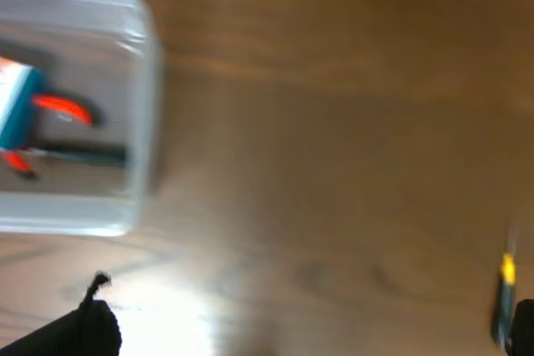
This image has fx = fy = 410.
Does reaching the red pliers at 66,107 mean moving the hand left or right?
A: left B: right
A: left
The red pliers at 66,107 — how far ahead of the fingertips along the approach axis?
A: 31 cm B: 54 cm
A: 31 cm
